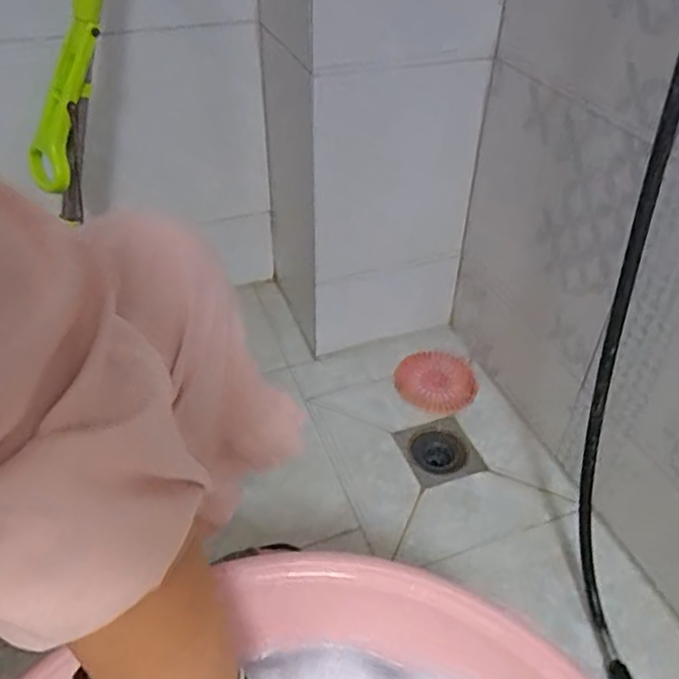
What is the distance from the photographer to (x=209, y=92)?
1.02m

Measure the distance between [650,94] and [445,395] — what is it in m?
0.54

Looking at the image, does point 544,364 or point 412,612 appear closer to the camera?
point 412,612

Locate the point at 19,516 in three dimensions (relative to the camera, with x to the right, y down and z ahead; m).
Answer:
(-0.121, 0.067, 0.242)

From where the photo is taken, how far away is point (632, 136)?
25.06 inches

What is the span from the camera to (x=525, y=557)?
789mm

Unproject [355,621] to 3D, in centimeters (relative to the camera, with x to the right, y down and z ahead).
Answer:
(1.3, 22.2, 49.9)

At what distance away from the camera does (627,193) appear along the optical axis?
2.196 feet

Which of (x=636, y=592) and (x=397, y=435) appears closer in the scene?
(x=636, y=592)

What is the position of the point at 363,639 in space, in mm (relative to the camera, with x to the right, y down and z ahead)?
(20, 238, 506)

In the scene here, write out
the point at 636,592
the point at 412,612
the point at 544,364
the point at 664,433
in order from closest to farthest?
the point at 412,612 < the point at 664,433 < the point at 636,592 < the point at 544,364

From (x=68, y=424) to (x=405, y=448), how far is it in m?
0.72

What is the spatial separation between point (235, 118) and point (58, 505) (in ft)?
2.99

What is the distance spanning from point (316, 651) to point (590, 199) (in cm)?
56.3

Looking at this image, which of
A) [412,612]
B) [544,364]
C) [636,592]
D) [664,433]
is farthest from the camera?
[544,364]

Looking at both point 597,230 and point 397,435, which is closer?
point 597,230

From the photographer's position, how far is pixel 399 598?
479 mm

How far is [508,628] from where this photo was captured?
1.475ft

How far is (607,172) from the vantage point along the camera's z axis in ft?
2.26

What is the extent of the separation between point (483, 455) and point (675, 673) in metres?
0.35

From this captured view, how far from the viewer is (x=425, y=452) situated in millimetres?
925

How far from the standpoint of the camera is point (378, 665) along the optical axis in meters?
0.51

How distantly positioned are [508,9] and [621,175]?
1.079 ft
